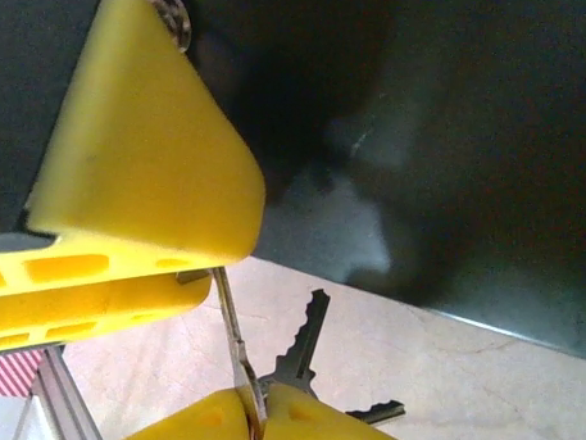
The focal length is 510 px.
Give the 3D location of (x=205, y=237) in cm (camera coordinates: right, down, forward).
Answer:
(-1.1, 0.2, 6.5)

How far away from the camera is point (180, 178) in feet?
0.198

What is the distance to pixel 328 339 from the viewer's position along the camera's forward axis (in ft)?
0.873

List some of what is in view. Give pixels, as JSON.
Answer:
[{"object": "key", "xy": [231, 330]}]

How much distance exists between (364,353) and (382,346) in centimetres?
1.1

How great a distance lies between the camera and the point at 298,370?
102mm

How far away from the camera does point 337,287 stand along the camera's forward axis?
27.1cm

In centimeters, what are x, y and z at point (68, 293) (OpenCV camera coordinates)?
(-4.1, 1.3, 8.9)

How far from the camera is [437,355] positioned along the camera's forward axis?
0.219m

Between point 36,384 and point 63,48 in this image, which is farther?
point 36,384

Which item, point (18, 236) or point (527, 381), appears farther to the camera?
point (527, 381)

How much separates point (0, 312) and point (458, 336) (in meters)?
0.180

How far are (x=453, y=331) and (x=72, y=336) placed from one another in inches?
6.42

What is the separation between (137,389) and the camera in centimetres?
40.3

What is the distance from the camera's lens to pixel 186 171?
0.202 ft

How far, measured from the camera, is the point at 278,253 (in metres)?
0.123

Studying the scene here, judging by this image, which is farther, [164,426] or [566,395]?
[566,395]
